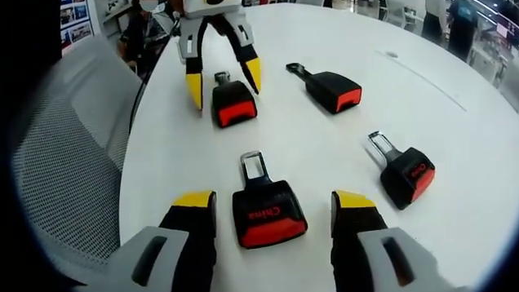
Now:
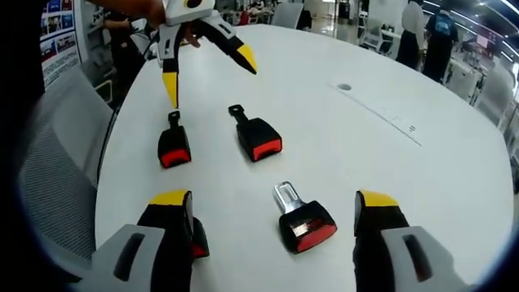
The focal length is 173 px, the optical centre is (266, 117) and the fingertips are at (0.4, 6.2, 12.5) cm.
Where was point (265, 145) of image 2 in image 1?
[346, 95]
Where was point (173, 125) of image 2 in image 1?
[223, 84]
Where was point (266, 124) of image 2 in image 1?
[339, 76]
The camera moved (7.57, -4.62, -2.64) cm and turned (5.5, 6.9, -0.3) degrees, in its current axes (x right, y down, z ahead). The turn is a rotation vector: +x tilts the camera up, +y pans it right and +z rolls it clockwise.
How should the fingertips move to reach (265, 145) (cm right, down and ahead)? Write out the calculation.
Match in image 1: (346, 95)
Lens distortion: too large to triangulate
Depth ≈ 23.5 cm
Right of the camera = (x - centre x) × depth / focal length = (265 - 266) × 23.5 / 173 = -0.1 cm
Down from the camera = (y - centre y) × depth / focal length = (145 - 117) × 23.5 / 173 = 3.8 cm
Offset = (right, down, depth) - fingertips = (-0.1, 3.8, 23.5) - (0.4, 6.2, 12.5) = (-0.5, -2.4, 11.0) cm
Between the fingers? no
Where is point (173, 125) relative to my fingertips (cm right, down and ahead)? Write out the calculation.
Match in image 1: (223, 84)
Lens distortion: too large to triangulate
Depth ≈ 30.4 cm
Right of the camera ≈ -18.1 cm
Down from the camera ≈ 1.4 cm
Offset = (right, down, depth) - fingertips = (-18.1, 1.4, 30.4) - (0.4, 6.2, 12.5) = (-18.5, -4.8, 17.9) cm
Between the fingers? no
